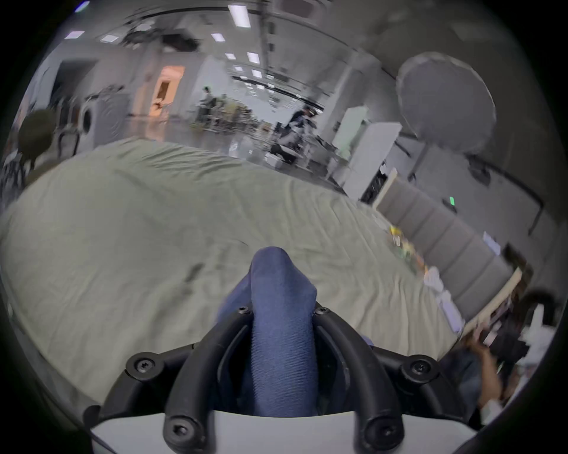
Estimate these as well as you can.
How far away does point (201, 337) sit from the point where this was shot, in inches? Just the number. Answer: 7.4
Depth estimate for point (159, 198), please. Use inches. Just the number. Answer: 15.6
Distance, point (159, 198) to point (337, 94), in inches? Just the number. Answer: 252.6
What depth would a depth sensor at the camera report for point (367, 146), in inches? Just the number. Answer: 112.2
Work out how far point (337, 94) is from the camera's viewpoint. Use inches. Just the number. Answer: 173.9
Which object has the greater depth, point (167, 179) or point (401, 302)? Answer: point (167, 179)
